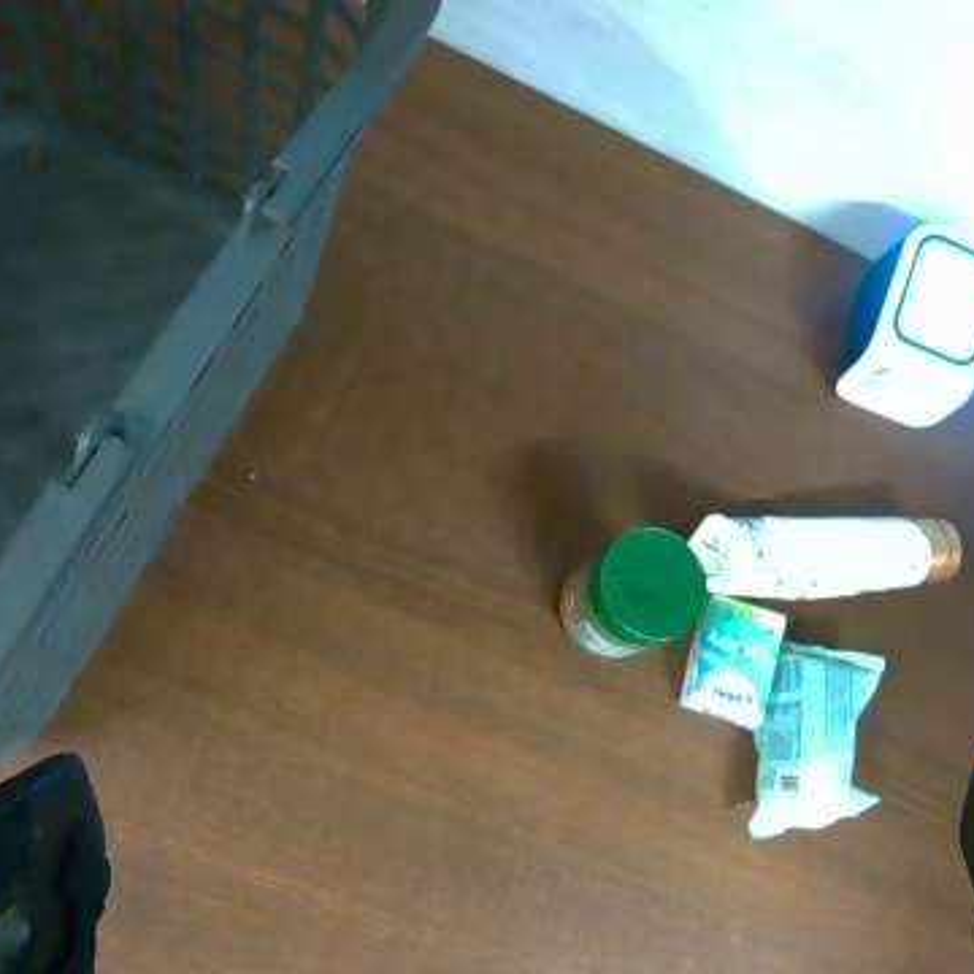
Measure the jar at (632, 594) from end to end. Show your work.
True span ≈ 9.2 cm
Edge pixels: (566, 628), (697, 563)
Span in pixels = sqrt((697 - 566)^2 + (628 - 563)^2) = 146 px
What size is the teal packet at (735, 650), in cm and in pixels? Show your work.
True span ≈ 7.6 cm
Edge pixels: (718, 718), (747, 603)
Span in pixels = sqrt((747 - 718)^2 + (718 - 603)^2) = 119 px
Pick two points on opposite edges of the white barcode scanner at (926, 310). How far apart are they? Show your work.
True span ≈ 14.2 cm
Edge pixels: (892, 417), (953, 232)
Span in pixels = sqrt((953 - 892)^2 + (417 - 232)^2) = 195 px
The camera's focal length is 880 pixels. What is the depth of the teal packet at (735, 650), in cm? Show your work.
Depth = focal length * true span / span in pixels = 880 * 7.6 / 119 = 56.2 cm
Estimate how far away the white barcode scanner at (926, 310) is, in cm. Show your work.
Depth = focal length * true span / span in pixels = 880 * 14.2 / 195 = 64.1 cm
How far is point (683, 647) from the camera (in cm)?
58.5
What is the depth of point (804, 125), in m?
0.65
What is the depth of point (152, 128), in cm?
53.7
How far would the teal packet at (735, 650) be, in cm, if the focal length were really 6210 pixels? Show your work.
Depth = focal length * true span / span in pixels = 6210 * 7.6 / 119 = 396.6 cm
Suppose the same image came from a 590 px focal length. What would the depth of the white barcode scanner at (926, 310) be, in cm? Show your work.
Depth = focal length * true span / span in pixels = 590 * 14.2 / 195 = 43.0 cm
